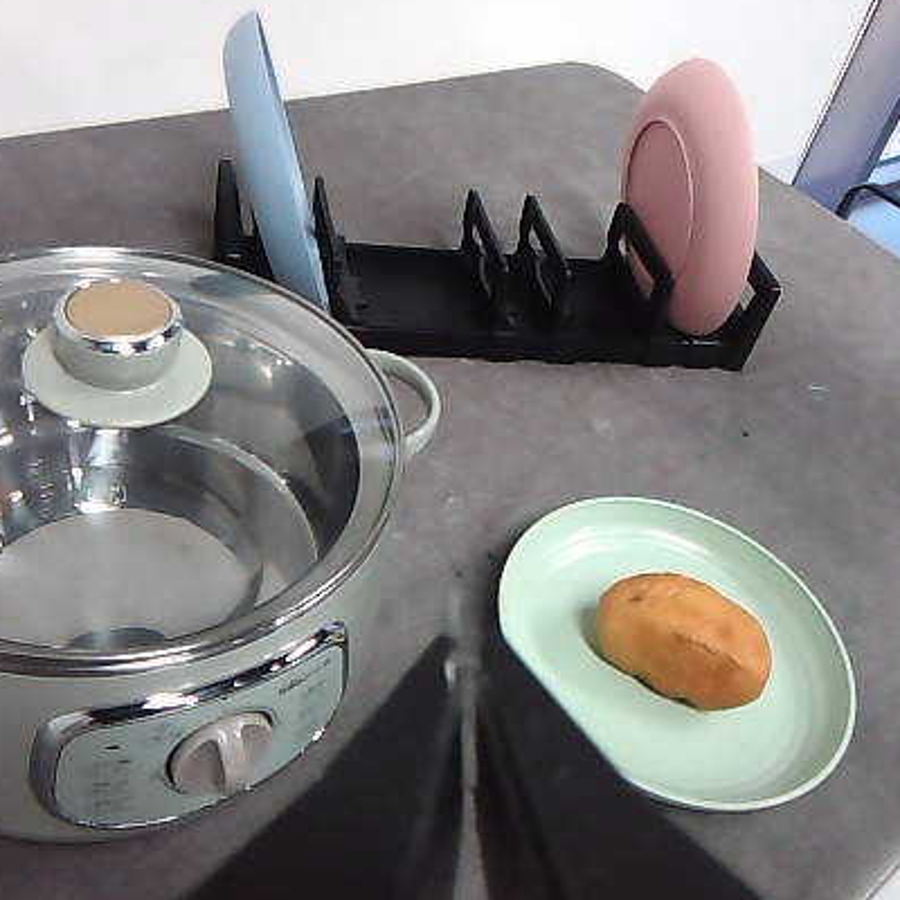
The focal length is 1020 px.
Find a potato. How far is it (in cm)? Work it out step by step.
Location: (682, 637)
Opposite edges: (599, 596), (768, 681)
Size in the image = √((768 - 599)² + (681 - 596)²) = 189 px
Real size ≈ 9.7 cm
Depth = focal length · real size / size in the image = 1020 · 9.7 / 189 = 52.3 cm
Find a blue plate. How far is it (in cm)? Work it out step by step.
Location: (275, 149)
Opposite edges: (237, 172), (299, 158)
Size in the image = √((299 - 237)² + (172 - 158)²) = 64 px
Real size ≈ 3.7 cm
Depth = focal length · real size / size in the image = 1020 · 3.7 / 64 = 59.0 cm
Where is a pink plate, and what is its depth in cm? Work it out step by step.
Location: (694, 194)
Opposite edges: (683, 64), (698, 334)
Size in the image = √((698 - 683)² + (334 - 64)²) = 270 px
Real size ≈ 19.3 cm
Depth = focal length · real size / size in the image = 1020 · 19.3 / 270 = 72.9 cm
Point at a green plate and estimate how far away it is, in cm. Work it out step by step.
Location: (790, 743)
Opposite edges: (561, 509), (809, 788)
Size in the image = √((809 - 561)² + (788 - 509)²) = 373 px
Real size ≈ 20.4 cm
Depth = focal length · real size / size in the image = 1020 · 20.4 / 373 = 55.8 cm
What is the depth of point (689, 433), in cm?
74.3
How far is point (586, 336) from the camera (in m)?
0.766
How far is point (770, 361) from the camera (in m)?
0.842
